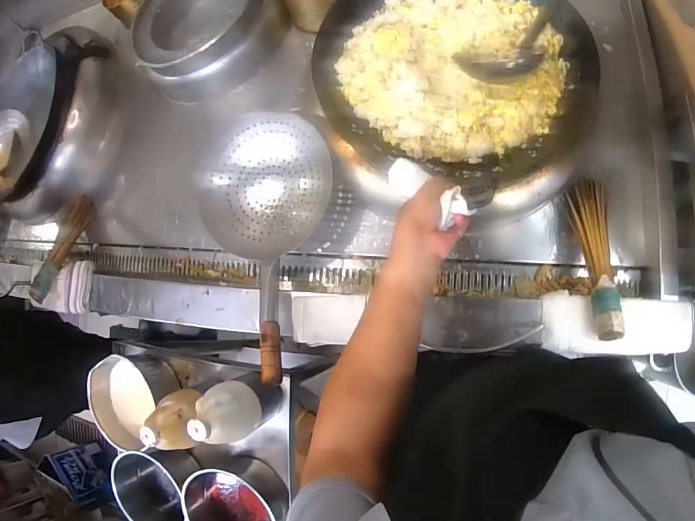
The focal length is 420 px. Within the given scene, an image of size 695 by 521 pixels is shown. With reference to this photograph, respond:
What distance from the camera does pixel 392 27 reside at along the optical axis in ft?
1.951

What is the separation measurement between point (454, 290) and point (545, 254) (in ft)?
0.616

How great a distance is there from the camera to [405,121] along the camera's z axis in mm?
610

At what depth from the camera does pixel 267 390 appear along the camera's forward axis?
27.77 inches

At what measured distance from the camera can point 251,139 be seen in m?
0.755

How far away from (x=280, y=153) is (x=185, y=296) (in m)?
0.319

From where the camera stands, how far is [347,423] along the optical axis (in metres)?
0.380

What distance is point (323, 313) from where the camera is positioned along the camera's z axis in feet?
2.390

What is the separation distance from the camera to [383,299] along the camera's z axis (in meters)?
0.444

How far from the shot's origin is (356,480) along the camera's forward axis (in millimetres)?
346

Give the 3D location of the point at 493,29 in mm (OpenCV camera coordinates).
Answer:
(224, -393, 596)

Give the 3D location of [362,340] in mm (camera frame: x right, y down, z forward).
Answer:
(14, 83, 433)

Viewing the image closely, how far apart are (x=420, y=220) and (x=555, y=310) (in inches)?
12.30

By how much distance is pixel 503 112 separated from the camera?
595mm

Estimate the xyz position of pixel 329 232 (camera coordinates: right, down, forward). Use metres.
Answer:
(-0.033, -0.050, 0.772)

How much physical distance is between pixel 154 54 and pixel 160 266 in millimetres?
454

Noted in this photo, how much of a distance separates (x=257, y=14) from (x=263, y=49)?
8.5 cm
